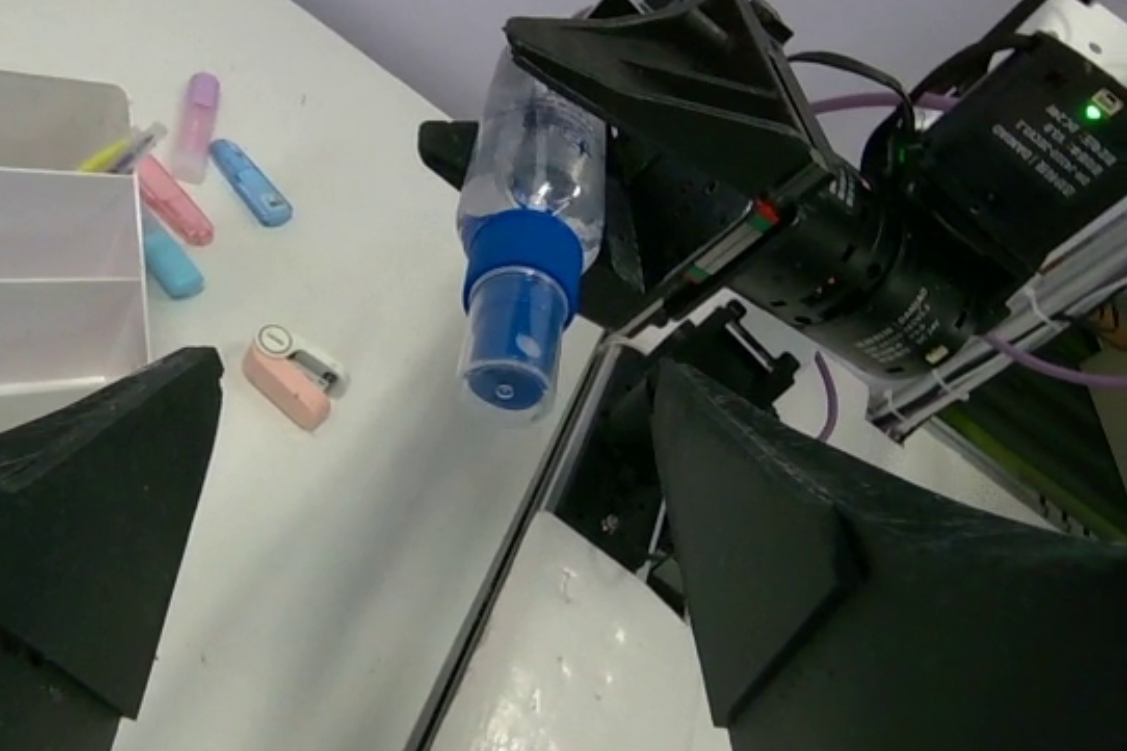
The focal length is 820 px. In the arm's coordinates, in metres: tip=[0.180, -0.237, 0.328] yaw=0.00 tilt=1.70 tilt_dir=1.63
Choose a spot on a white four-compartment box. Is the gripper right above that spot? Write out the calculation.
White four-compartment box: pixel (28, 261)
Where the gripper would land: (430, 375)
Offset right in the picture ≈ -0.130 m
Offset up in the picture ≈ 0.226 m
Picture right, in the arm's axes = (cos(yaw), sin(yaw)) = (cos(0.00), sin(0.00)) = (1.000, 0.000)
Picture up, in the arm's axes = (-sin(yaw), cos(yaw)) = (0.000, 1.000)
Move = offset right × picture right + offset up × picture up = -0.130 × (1.000, 0.000) + 0.226 × (0.000, 1.000) = (-0.130, 0.226) m
New position = tip + move = (0.180, -0.237) + (-0.130, 0.226) = (0.050, -0.011) m
Distance to move = √((-0.130)² + 0.226²) = 0.261 m
Lined up (within 0.02 m)? 0.261 ≥ 0.02, so no
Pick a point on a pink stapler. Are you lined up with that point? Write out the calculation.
Pink stapler: pixel (290, 371)
Where the gripper would land: (430, 375)
Offset right in the picture ≈ 0.024 m, after correcting for the viewing angle (in raw pixels, the point is left of the landing spot)
Offset up in the picture ≈ 0.230 m
Picture right, in the arm's axes = (cos(yaw), sin(yaw)) = (cos(0.00), sin(0.00)) = (1.000, 0.000)
Picture up, in the arm's axes = (-sin(yaw), cos(yaw)) = (0.000, 1.000)
Move = offset right × picture right + offset up × picture up = 0.024 × (1.000, 0.000) + 0.230 × (0.000, 1.000) = (0.024, 0.230) m
New position = tip + move = (0.180, -0.237) + (0.024, 0.230) = (0.204, -0.007) m
Distance to move = √(0.024² + 0.230²) = 0.231 m
Lined up (within 0.02 m)? 0.231 ≥ 0.02, so no
